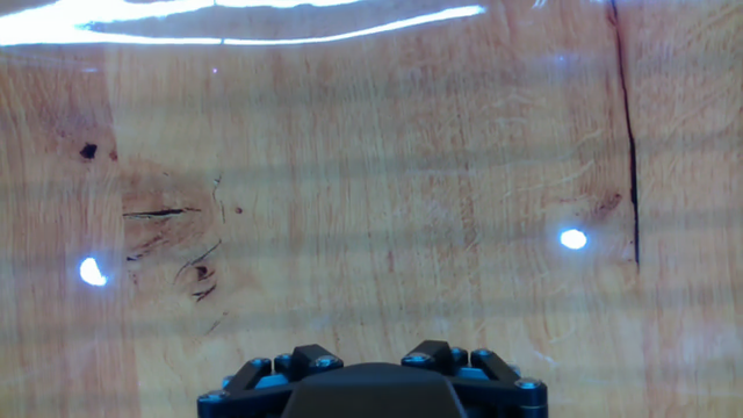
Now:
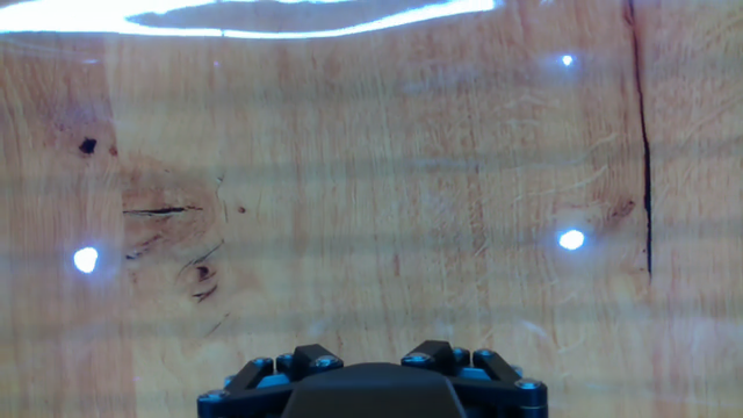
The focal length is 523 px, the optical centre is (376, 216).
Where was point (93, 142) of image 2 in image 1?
[94, 147]
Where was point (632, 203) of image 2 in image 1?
[618, 196]
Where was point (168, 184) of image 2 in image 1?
[167, 186]
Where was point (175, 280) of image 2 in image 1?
[174, 280]
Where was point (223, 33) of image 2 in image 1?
[219, 40]
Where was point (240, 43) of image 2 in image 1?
[235, 49]
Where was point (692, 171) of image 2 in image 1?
[676, 164]
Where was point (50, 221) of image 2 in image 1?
[53, 225]
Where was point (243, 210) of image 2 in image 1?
[240, 211]
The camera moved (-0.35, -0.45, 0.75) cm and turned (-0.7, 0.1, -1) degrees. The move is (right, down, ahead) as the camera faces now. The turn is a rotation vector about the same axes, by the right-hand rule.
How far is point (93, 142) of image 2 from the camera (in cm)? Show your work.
Same point in image 1: (94, 147)
Lens distortion: small
Corrected for the turn = (94, 147) rotated by (0.7, -0.1, 1) degrees = (94, 135)
Shift in y = 135 − 142 = -7 px, too small to triangulate
Estimated depth ≈ 28.1 cm
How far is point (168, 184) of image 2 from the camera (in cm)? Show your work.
Same point in image 1: (167, 186)
Lens distortion: small
Corrected for the turn = (167, 186) rotated by (0.7, -0.1, 1) degrees = (166, 176)
Shift in y = 176 − 184 = -8 px, too small to triangulate
Estimated depth ≈ 28.0 cm
